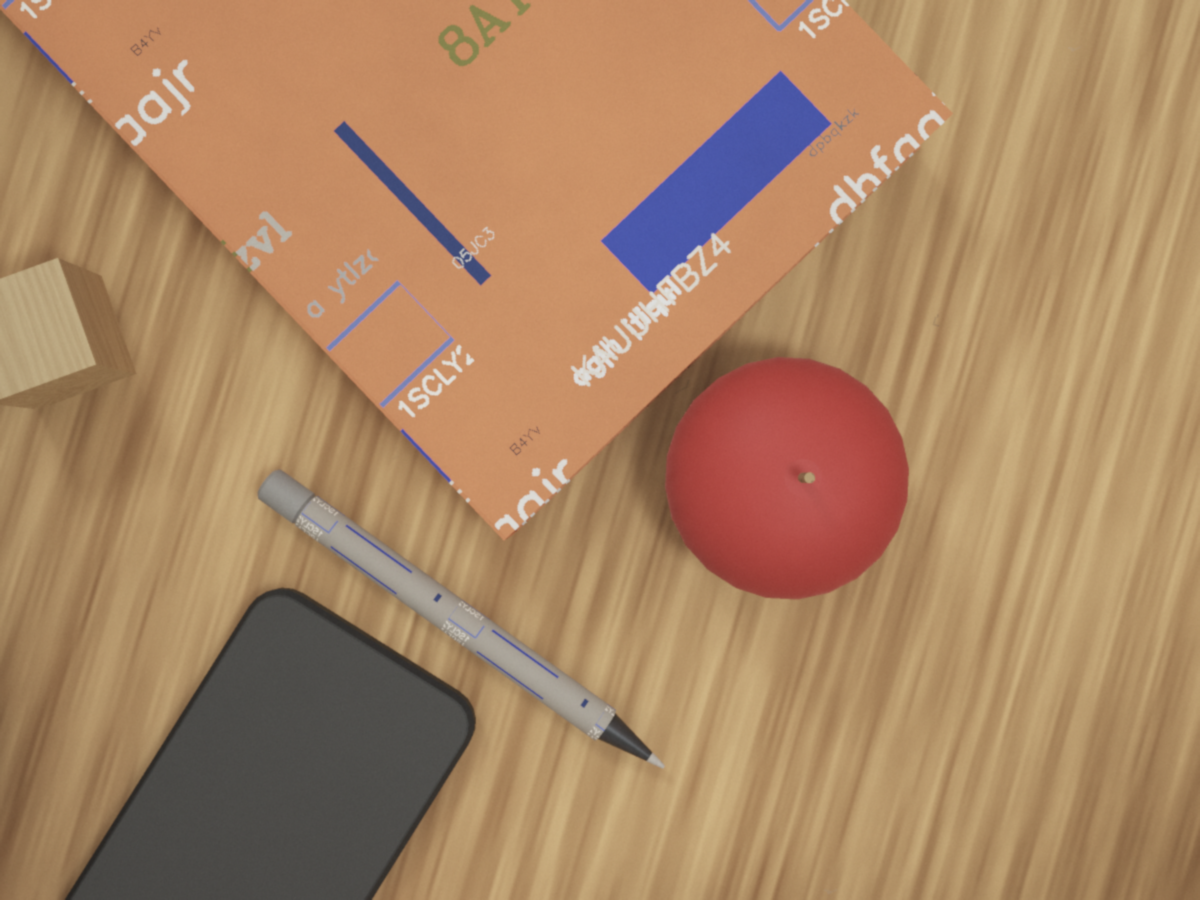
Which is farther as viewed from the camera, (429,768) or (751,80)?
(429,768)

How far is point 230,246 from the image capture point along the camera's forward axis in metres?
0.338

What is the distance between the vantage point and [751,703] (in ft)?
1.213

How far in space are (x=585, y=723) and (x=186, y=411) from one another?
5.67 inches

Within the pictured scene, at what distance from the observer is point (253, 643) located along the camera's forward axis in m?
0.362

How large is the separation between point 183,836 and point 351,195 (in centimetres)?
18.2

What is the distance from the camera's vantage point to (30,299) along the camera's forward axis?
0.342 m

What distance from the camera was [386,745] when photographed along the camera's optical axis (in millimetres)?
361

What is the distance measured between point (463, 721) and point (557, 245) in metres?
0.134

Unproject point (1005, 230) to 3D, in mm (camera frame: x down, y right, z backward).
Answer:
(-63, 116, -373)

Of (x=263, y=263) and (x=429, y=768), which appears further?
(x=429, y=768)

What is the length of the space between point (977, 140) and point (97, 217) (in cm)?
25.4

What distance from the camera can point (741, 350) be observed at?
37.2 cm

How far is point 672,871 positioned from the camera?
369mm

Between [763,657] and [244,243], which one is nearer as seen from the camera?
[244,243]

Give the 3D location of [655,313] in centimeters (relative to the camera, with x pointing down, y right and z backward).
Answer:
(-3.6, 1.4, -33.8)

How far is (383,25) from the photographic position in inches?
13.36
